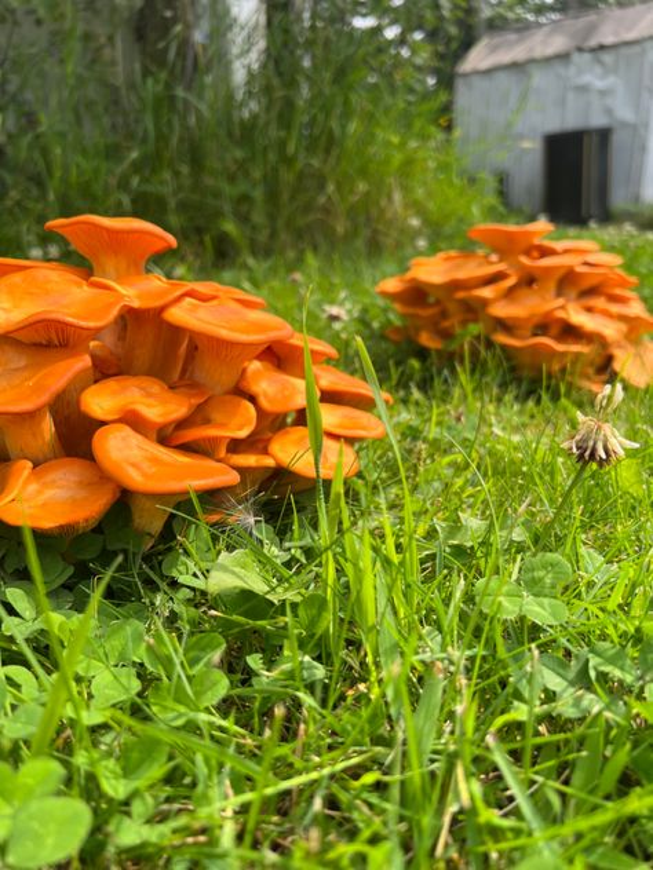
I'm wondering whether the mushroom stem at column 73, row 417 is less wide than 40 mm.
Yes

